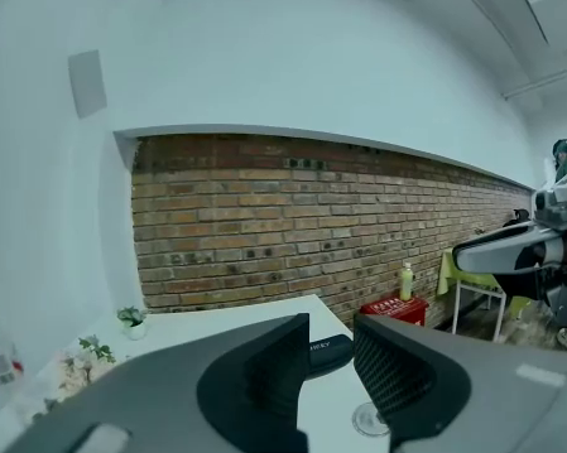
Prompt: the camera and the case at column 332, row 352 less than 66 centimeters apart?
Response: Yep

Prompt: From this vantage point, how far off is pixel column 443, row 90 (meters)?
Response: Approximately 0.925 meters

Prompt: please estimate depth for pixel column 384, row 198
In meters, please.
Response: Approximately 0.978 meters

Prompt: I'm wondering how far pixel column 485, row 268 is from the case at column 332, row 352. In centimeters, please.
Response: Approximately 29.3 centimeters

